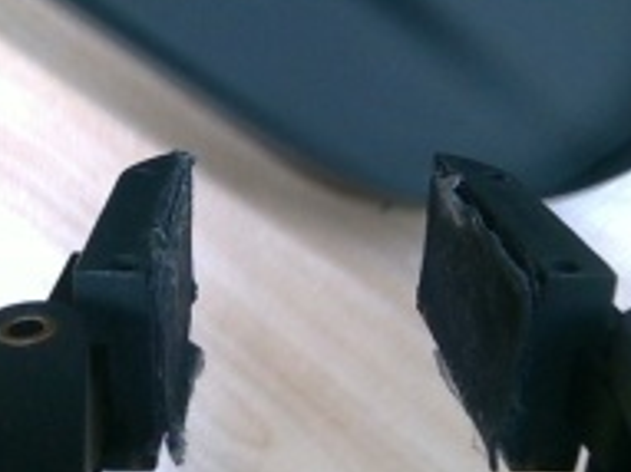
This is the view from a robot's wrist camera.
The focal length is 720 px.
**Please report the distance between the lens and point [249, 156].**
Point [249, 156] sits about 18.8 centimetres away.

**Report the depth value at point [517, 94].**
Around 19.4 centimetres.

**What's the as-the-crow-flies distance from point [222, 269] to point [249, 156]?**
They're about 3.0 centimetres apart.

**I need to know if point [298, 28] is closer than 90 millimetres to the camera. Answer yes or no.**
No.

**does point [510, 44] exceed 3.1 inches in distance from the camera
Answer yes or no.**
Yes.

